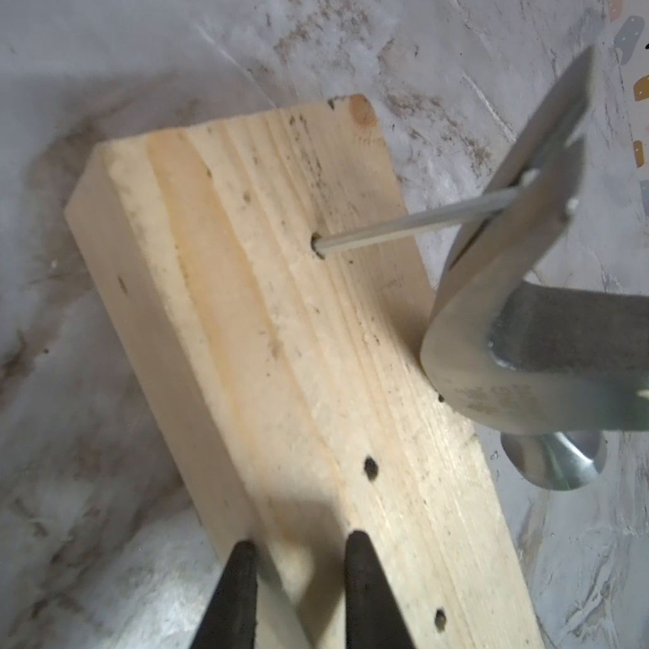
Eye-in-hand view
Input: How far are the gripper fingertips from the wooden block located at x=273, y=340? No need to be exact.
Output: 2in.
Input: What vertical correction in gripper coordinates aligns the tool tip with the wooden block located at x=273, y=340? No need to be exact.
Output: 2in up.
